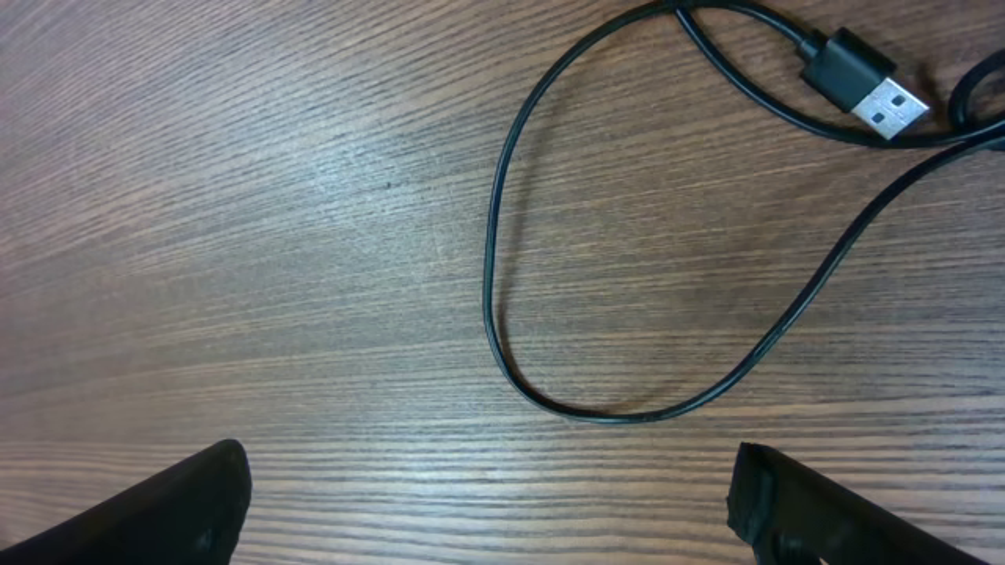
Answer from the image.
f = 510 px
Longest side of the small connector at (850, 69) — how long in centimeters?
Roughly 3.4 cm
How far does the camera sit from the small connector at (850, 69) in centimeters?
Roughly 12.9 cm
